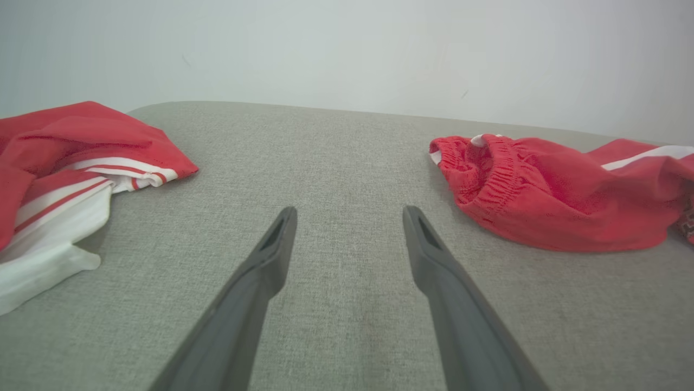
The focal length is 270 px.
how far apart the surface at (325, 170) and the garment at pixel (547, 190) Approximately 18.6 cm
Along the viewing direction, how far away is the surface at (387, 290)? Approximately 17.6 cm
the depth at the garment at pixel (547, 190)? Approximately 18.7 cm
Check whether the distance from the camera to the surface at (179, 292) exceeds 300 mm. No
